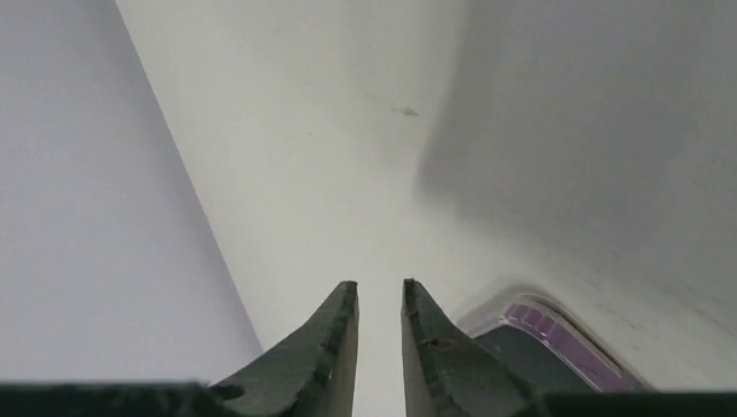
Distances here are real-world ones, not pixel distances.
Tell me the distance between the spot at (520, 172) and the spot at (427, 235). They're about 60 millimeters apart.
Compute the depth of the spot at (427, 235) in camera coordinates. About 189 millimeters.
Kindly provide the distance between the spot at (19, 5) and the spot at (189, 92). roughly 93 millimeters
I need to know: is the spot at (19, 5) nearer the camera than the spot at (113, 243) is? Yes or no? Yes.
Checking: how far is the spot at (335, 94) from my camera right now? The spot at (335, 94) sits about 174 millimeters away.
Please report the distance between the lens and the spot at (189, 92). 274 millimeters or so.
